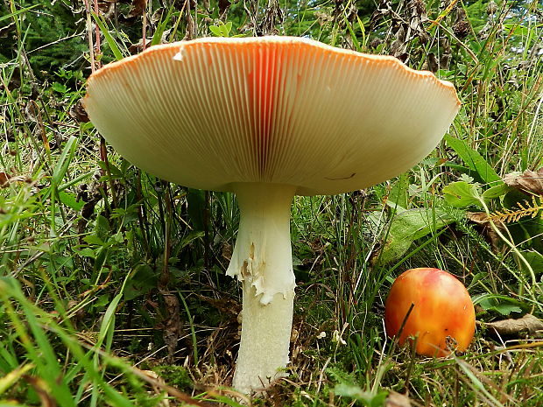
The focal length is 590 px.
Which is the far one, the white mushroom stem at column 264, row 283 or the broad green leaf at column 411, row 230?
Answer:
broad green leaf
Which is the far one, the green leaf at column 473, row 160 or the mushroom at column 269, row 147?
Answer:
green leaf
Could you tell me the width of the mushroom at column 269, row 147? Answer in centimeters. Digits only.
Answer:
13.9
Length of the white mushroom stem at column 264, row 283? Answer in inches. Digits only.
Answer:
3.7
